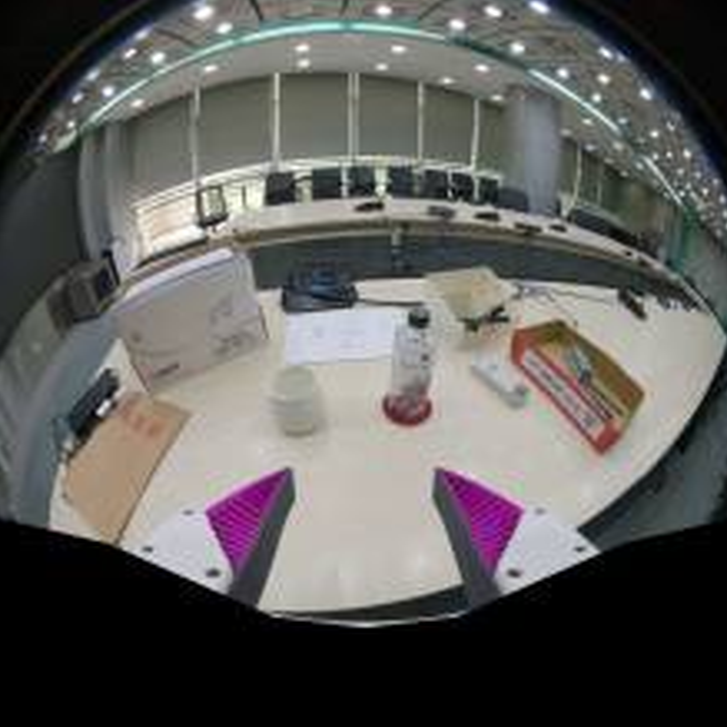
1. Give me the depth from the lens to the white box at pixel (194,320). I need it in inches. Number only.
19.9
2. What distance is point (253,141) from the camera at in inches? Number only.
135.1
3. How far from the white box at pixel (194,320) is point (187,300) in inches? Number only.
1.8
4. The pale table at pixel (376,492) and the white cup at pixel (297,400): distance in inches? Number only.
7.1
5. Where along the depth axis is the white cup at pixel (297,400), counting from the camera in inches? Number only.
16.5
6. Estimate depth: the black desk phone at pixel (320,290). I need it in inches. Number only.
30.4
